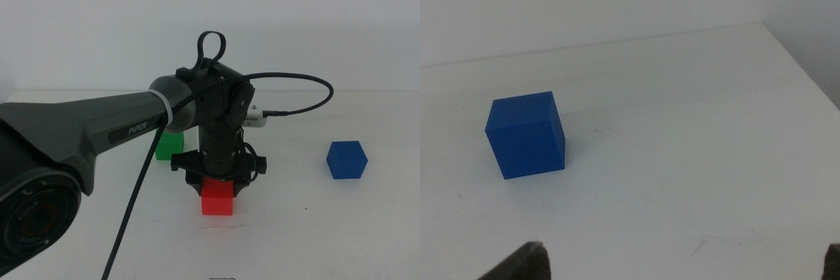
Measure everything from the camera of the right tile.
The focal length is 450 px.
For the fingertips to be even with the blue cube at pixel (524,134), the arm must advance 243 millimetres.
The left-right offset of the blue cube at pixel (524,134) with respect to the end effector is 118 millimetres left.
